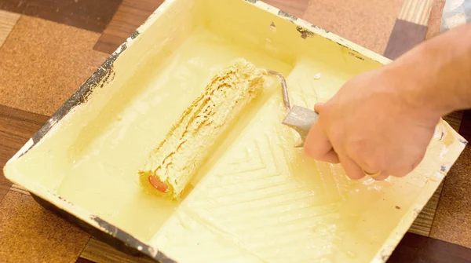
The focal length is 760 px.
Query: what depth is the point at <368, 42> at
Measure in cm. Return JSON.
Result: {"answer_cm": 103.8}
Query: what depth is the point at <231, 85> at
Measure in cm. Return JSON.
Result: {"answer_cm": 89.0}
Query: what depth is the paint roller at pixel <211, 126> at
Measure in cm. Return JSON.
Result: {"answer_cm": 87.0}
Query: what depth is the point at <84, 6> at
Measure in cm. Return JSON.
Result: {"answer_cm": 106.7}
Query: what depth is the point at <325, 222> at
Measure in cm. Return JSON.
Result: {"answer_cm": 82.5}
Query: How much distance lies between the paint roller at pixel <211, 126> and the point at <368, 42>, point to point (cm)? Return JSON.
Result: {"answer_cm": 29.4}
